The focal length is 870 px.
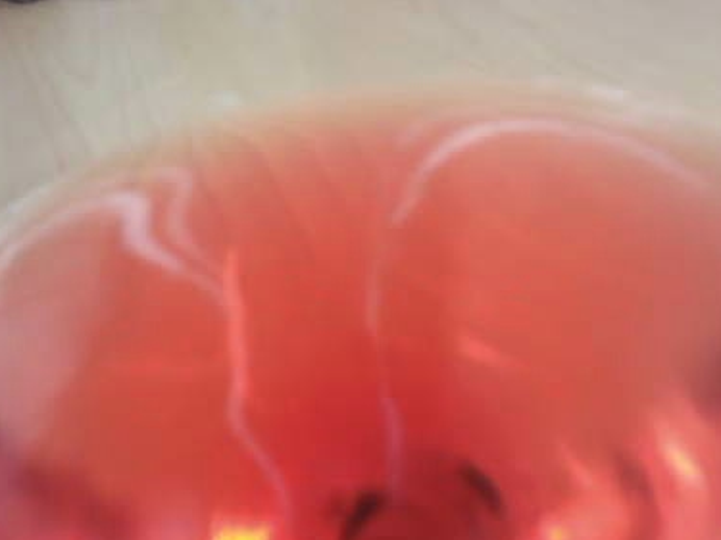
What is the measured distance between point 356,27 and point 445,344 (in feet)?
1.082

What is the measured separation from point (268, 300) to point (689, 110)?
0.680ft

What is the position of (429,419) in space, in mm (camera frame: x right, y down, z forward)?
(21, 45, 259)

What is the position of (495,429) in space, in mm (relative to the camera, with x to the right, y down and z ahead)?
(39, 46, 251)

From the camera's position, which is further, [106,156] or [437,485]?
[106,156]

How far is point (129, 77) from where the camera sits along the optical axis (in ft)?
1.781

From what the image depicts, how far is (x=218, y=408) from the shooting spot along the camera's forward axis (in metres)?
0.276

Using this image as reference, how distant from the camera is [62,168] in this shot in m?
0.439

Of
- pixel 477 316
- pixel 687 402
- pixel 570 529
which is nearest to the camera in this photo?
pixel 570 529

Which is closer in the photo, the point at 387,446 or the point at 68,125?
the point at 387,446

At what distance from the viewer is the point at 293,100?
1.553 feet

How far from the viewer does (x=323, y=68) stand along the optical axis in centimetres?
51.0

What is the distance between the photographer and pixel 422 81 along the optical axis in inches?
18.56

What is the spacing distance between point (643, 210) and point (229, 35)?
0.339 m

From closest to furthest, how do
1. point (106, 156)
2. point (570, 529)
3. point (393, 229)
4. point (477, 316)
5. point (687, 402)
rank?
1. point (570, 529)
2. point (687, 402)
3. point (477, 316)
4. point (393, 229)
5. point (106, 156)

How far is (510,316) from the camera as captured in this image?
0.297 meters

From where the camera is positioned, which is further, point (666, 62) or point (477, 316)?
point (666, 62)

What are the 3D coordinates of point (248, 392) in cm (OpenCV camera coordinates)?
(-3.6, 4.0, 28.0)

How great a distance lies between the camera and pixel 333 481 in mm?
243

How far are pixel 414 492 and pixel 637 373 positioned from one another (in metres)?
0.079

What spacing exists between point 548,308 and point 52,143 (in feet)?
0.971

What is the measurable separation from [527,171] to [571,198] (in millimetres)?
31

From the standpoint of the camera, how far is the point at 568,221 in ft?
1.131
